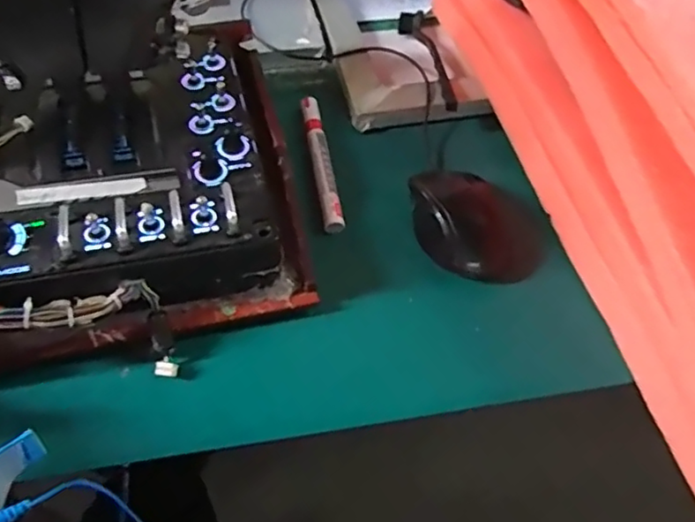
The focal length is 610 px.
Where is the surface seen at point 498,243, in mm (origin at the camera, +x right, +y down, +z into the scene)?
(108, -14, 447)

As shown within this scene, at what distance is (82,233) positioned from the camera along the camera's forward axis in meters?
0.349

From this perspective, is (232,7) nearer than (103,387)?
No

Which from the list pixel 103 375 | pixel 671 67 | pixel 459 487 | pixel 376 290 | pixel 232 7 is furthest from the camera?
pixel 459 487

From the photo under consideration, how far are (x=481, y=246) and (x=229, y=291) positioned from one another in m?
0.182

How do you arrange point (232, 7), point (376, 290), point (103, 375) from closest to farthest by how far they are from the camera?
point (103, 375) → point (376, 290) → point (232, 7)

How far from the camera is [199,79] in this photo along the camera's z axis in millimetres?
445

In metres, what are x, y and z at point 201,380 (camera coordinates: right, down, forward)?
(-0.093, 0.074, 0.383)

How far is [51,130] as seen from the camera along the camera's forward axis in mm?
397

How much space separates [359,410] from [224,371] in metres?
0.089

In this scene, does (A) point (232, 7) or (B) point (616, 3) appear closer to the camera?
(B) point (616, 3)

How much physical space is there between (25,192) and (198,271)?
121mm

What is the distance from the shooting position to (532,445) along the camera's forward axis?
3.310 ft

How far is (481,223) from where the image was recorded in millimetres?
450

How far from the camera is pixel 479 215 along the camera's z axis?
0.452 metres

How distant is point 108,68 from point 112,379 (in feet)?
0.686

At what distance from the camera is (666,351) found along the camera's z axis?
363mm

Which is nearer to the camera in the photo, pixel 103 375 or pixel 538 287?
pixel 103 375

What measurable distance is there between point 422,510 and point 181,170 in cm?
81.8

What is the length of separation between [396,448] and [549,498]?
243 mm

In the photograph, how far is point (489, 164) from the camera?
0.507 metres

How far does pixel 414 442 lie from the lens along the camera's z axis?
41.17 inches

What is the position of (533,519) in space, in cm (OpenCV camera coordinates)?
(28.2, 39.5, 98.9)
